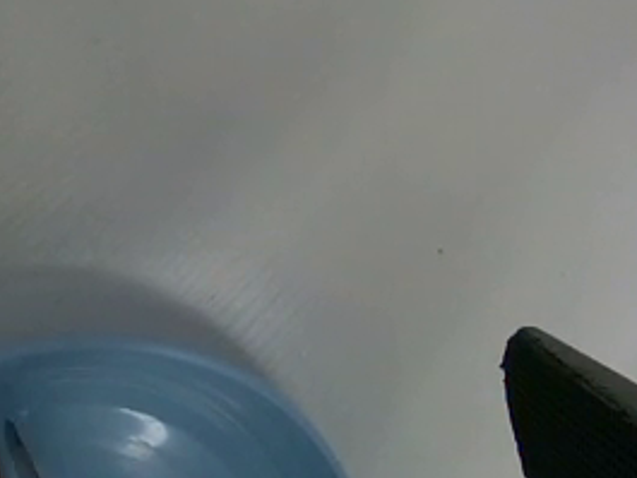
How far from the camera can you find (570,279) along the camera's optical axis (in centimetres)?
34.8

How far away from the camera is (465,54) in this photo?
12.09 inches

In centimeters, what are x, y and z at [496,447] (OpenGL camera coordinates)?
(6.4, -7.7, -35.3)

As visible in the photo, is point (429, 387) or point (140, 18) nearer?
point (140, 18)

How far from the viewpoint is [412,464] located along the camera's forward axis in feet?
1.11

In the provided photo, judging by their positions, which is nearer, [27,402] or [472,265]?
[27,402]

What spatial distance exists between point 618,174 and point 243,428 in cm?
16.2

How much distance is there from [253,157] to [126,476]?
0.350ft

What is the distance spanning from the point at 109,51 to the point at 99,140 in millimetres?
25

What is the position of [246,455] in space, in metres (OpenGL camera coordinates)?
(-0.023, -0.069, -0.298)

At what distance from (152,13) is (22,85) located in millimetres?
42

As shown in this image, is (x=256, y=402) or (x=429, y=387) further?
(x=429, y=387)

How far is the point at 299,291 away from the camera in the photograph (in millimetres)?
303

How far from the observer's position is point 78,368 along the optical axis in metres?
0.26

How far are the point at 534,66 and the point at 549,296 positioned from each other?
0.08 m

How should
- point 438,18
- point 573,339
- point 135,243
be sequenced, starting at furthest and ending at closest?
1. point 573,339
2. point 438,18
3. point 135,243

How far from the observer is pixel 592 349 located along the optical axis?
0.36 metres

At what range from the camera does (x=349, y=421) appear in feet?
1.06

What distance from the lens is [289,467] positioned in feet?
0.99

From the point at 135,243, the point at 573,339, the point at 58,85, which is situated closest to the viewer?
the point at 58,85

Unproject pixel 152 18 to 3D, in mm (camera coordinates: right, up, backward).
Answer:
(-47, 63, -262)

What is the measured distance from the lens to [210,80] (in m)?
0.27
